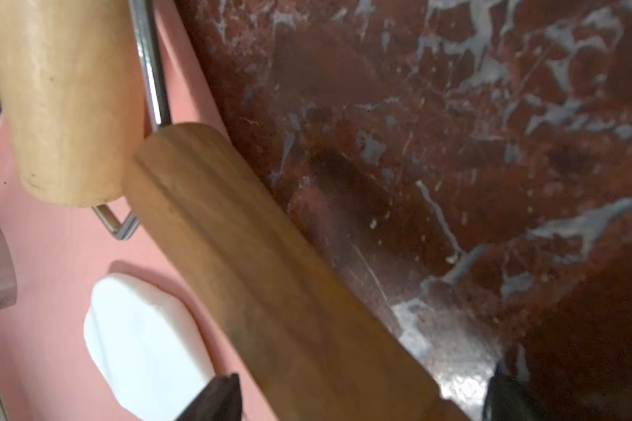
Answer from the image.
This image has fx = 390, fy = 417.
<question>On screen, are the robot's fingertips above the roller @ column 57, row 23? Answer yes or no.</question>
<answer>no</answer>
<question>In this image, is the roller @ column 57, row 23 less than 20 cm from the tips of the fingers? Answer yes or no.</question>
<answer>yes</answer>
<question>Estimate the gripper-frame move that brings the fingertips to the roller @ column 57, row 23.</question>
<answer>left by 7.9 cm / up by 7.5 cm / forward by 4.1 cm</answer>
